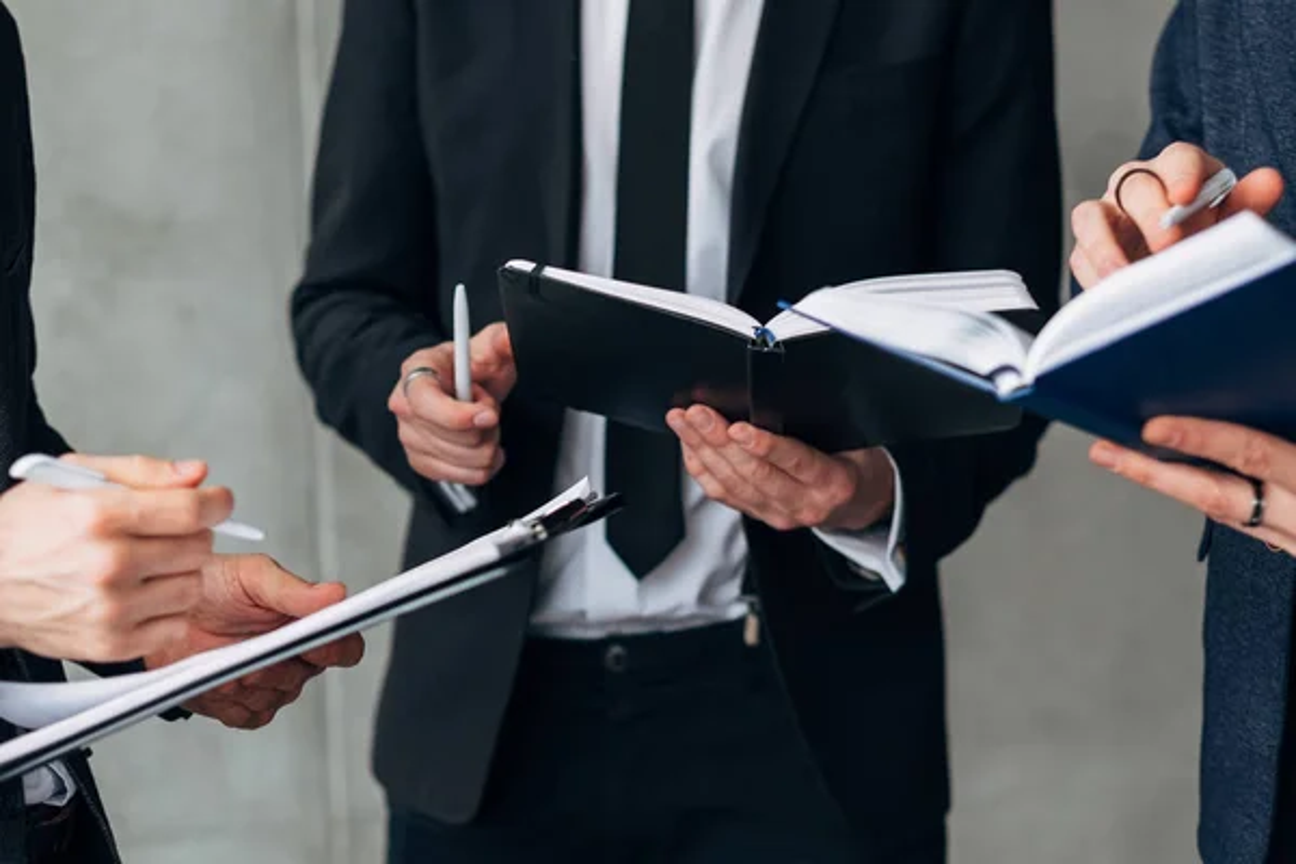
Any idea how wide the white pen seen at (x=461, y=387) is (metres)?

0.010 metres.

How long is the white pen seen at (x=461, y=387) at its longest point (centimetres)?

13.6 centimetres.

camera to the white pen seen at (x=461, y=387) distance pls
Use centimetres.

138.9 centimetres.

